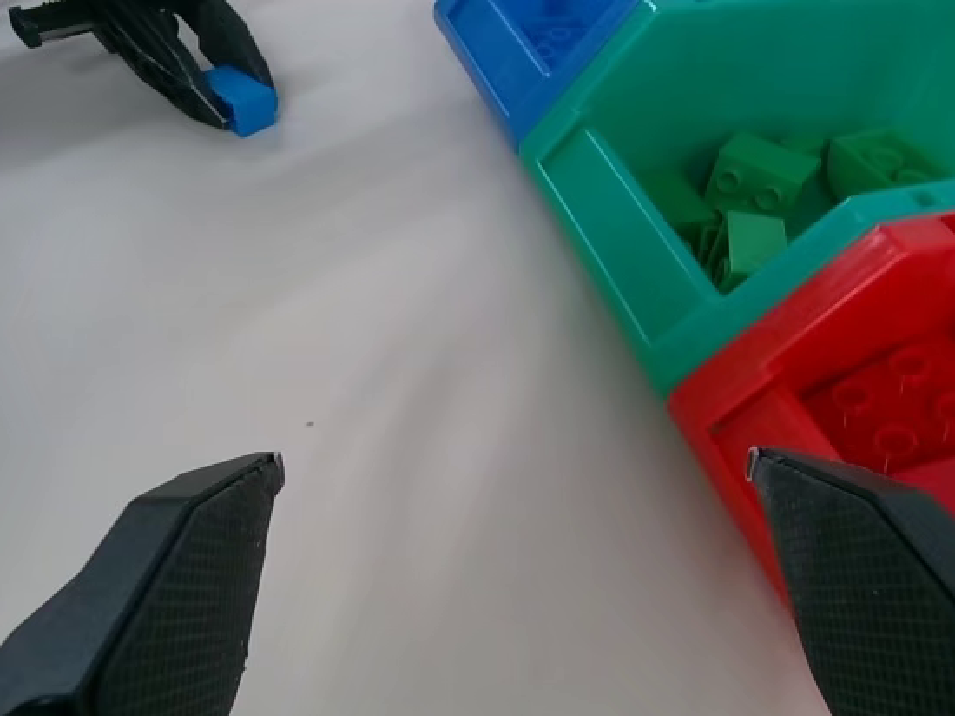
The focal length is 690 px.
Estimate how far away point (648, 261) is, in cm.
19.8
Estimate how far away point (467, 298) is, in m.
0.25
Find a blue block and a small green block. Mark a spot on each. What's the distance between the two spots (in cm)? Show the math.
Blue block: pixel (250, 103), depth ≈ 29.3 cm
Small green block: pixel (872, 160), depth ≈ 25.3 cm
Difference across the image ≈ 24.8 cm
Depth difference = 29.3 - 25.3 = 4.0 cm
Total distance = sqrt(difference across the image^2 + depth difference^2) = sqrt(24.8^2 + 4.0^2) = 25.1 cm
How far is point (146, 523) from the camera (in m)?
0.07
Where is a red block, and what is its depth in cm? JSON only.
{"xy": [926, 278], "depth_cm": 14.9}
